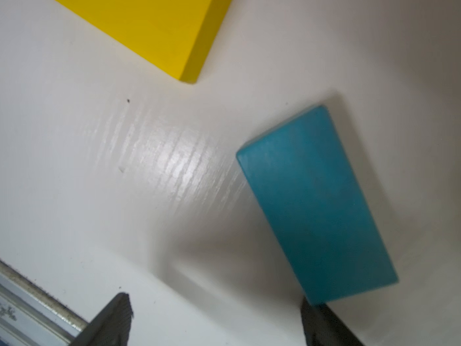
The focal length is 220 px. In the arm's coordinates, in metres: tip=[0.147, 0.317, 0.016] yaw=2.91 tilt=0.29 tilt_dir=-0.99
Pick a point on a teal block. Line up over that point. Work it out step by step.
Teal block: pixel (316, 207)
Spot straight below the gripper: (216, 293)
Error right in the picture ≈ 0.036 m
Error up in the picture ≈ 0.048 m
Picture right, in the arm's axes = (cos(yaw), sin(yaw)) = (cos(2.91), sin(2.91)) = (-0.973, 0.230)
Picture up, in the arm's axes = (-sin(yaw), cos(yaw)) = (-0.230, -0.973)
Move = error right * picture right + error up * picture up = 0.036 * (-0.973, 0.230) + 0.048 * (-0.230, -0.973) = (-0.046, -0.038) m
New position = tip + move = (0.147, 0.317) + (-0.046, -0.038) = (0.101, 0.279) m
Length of the move = sqrt((-0.046)^2 + (-0.038)^2) = 0.060 m
Lined up to begin with (within 0.02 m)? 0.060 >= 0.02, so no
